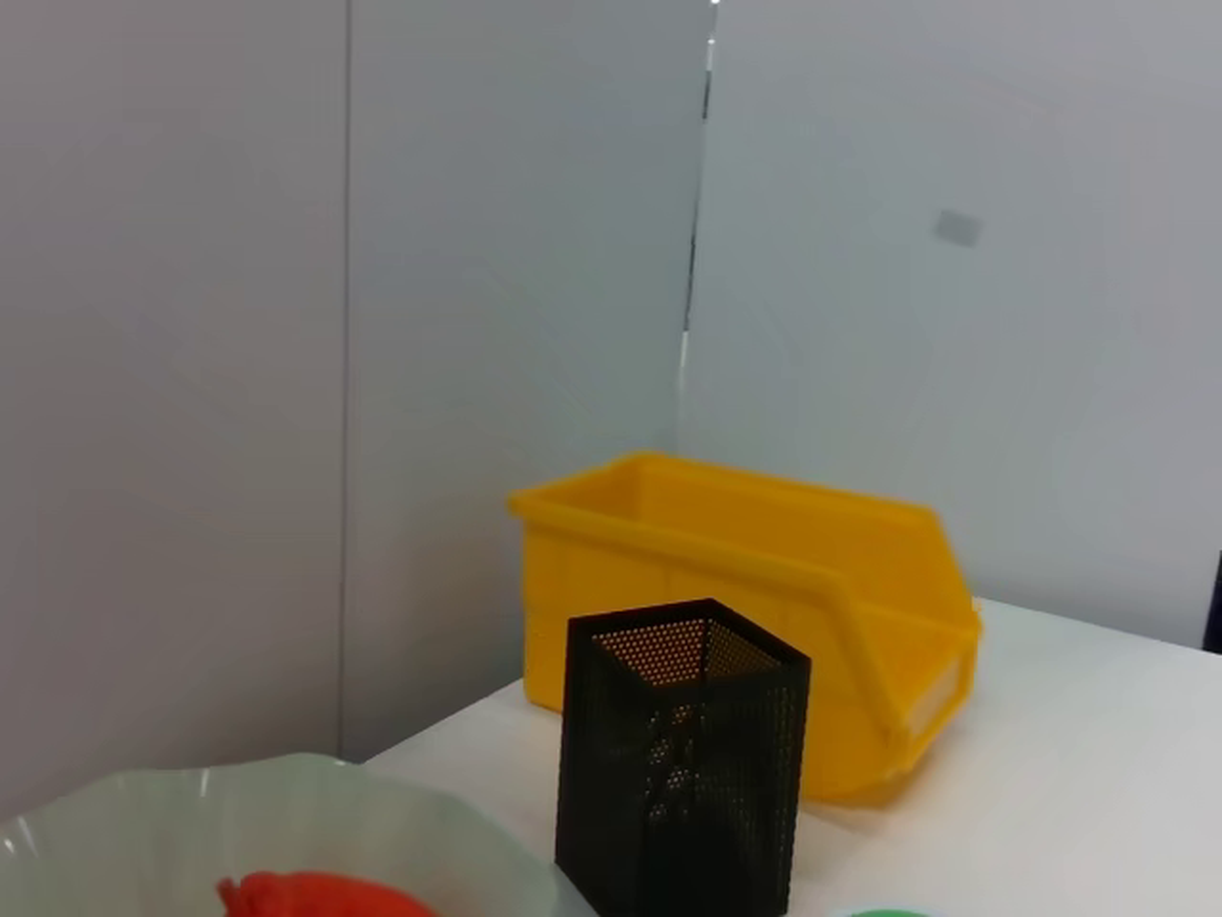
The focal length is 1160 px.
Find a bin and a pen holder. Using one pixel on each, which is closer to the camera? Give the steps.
Bin: at (888, 572), depth ≈ 63.0 cm
Pen holder: at (684, 698), depth ≈ 41.5 cm
Depths: 41.5 < 63.0
Answer: pen holder
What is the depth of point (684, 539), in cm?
54.4
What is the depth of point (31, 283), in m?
0.420
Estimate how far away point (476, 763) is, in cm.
56.7
